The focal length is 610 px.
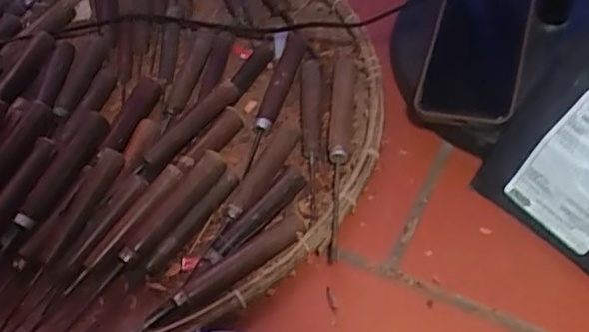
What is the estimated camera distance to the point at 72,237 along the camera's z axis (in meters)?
0.479

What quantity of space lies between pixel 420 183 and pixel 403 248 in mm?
62

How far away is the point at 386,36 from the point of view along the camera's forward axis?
586 mm

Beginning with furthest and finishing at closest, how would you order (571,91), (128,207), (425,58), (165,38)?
(165,38) → (425,58) → (128,207) → (571,91)

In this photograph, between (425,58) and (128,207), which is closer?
(128,207)

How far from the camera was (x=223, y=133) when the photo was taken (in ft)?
1.764

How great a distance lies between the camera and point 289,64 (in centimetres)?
57.6

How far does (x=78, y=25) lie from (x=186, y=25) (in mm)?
111

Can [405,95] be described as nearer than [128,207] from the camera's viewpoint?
No

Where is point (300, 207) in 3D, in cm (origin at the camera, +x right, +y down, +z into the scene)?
(0.5, 3.3, 48.9)

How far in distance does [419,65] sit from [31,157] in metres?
0.337

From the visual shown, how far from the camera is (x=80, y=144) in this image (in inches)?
20.49

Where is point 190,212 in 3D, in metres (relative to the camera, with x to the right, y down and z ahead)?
(-0.083, 0.037, 0.485)

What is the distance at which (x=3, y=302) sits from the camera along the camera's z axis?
466 millimetres

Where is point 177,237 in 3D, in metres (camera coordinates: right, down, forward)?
(-0.092, 0.056, 0.479)

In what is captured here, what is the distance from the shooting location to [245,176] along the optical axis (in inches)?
19.86

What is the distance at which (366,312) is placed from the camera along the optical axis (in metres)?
0.444

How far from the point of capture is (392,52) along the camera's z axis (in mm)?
566

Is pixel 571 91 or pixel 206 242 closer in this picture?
pixel 571 91

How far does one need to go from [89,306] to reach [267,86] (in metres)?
0.246

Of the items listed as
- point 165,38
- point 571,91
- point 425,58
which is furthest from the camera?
point 165,38

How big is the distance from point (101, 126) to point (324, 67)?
0.679 ft

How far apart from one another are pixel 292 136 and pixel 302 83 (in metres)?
0.067
